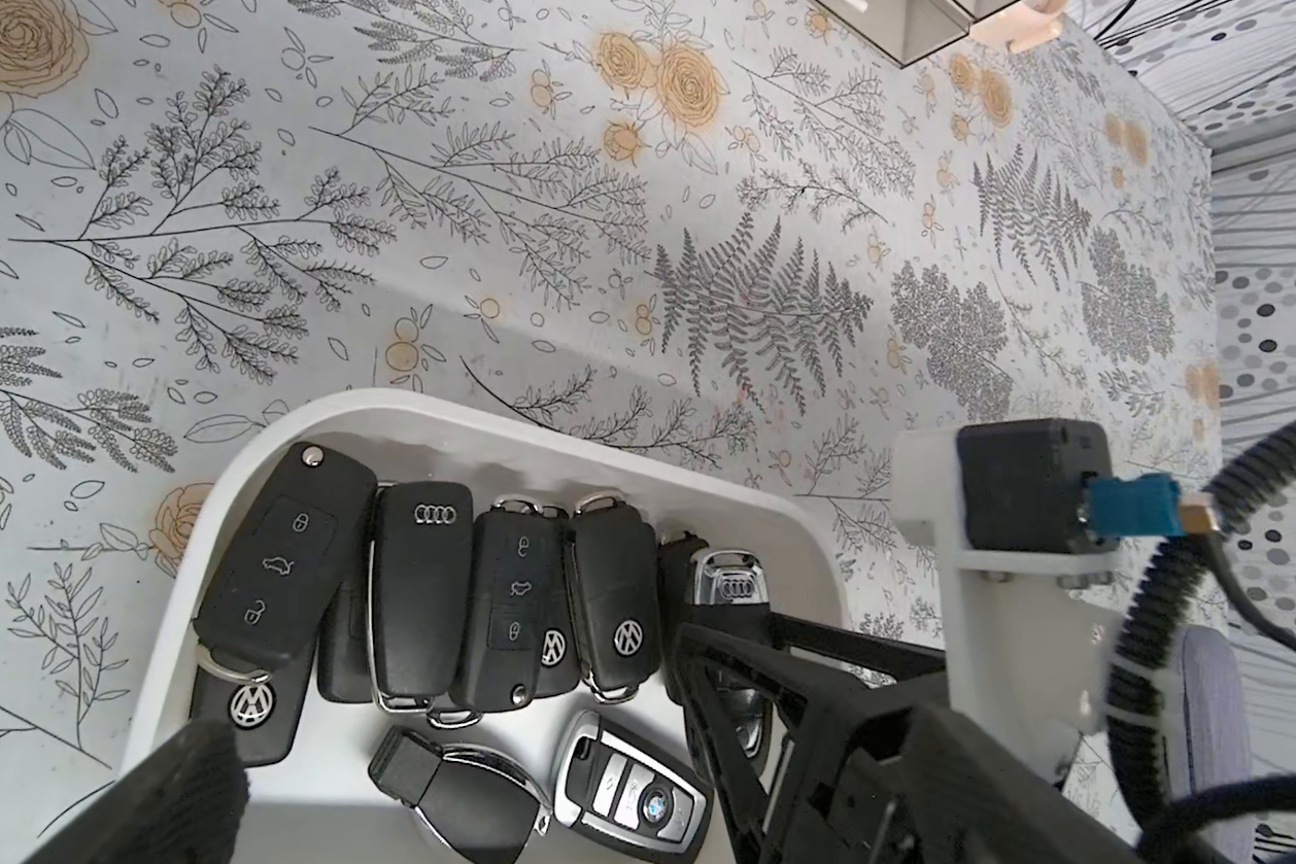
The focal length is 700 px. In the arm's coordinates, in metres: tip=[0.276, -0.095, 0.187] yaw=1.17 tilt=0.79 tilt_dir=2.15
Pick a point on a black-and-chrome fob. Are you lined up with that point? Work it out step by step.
Black-and-chrome fob: at (459, 788)
Spot straight below the gripper: (338, 592)
Offset right in the image ≈ 0.049 m
Offset up in the image ≈ -0.069 m
Image right, in the arm's axes = (cos(yaw), sin(yaw)) = (cos(1.17), sin(1.17)) = (0.390, 0.921)
Image up, in the arm's axes = (-sin(yaw), cos(yaw)) = (-0.921, 0.390)
Move = offset right × image right + offset up × image up = 0.049 × (0.390, 0.921) + (-0.069) × (-0.921, 0.390) = (0.083, 0.018) m
Target = tip + move = (0.276, -0.095) + (0.083, 0.018) = (0.359, -0.077) m
Distance to move = √(0.083² + 0.018²) = 0.085 m
Lined up (within 0.02 m)? 0.085 ≥ 0.02, so no
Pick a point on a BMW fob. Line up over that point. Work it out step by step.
BMW fob: at (634, 788)
Spot straight below the gripper: (338, 592)
Offset right in the image ≈ 0.122 m
Offset up in the image ≈ -0.083 m
Image right, in the arm's axes = (cos(yaw), sin(yaw)) = (cos(1.17), sin(1.17)) = (0.390, 0.921)
Image up, in the arm's axes = (-sin(yaw), cos(yaw)) = (-0.921, 0.390)
Move = offset right × image right + offset up × image up = 0.122 × (0.390, 0.921) + (-0.083) × (-0.921, 0.390) = (0.124, 0.080) m
Target = tip + move = (0.276, -0.095) + (0.124, 0.080) = (0.400, -0.015) m
Distance to move = √(0.124² + 0.080²) = 0.148 m
Lined up already (within 0.02 m)? 0.148 ≥ 0.02, so no
